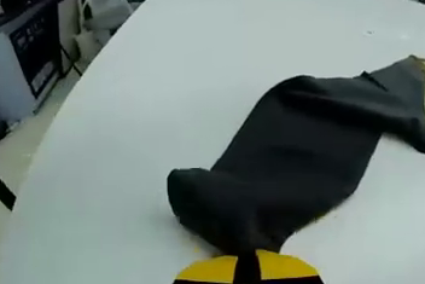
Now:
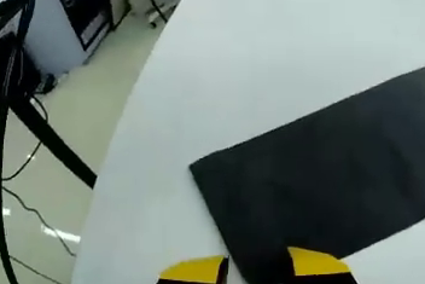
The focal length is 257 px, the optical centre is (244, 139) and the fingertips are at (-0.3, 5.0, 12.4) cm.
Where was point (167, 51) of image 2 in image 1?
[87, 93]
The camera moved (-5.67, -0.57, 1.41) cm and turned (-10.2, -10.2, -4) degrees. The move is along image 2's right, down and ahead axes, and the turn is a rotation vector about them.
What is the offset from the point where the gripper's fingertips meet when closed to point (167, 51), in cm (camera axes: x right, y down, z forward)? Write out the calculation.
Match in image 1: (87, 93)
Lens distortion: too large to triangulate
Estimated depth ≈ 25.0 cm
Right of the camera ≈ -8.1 cm
Down from the camera ≈ -9.2 cm
From the fingertips = (right, down, depth) - fingertips = (-8.1, -9.2, 25.0) - (-0.3, 5.0, 12.4) = (-7.8, -14.2, 12.6) cm
Between the fingers? no
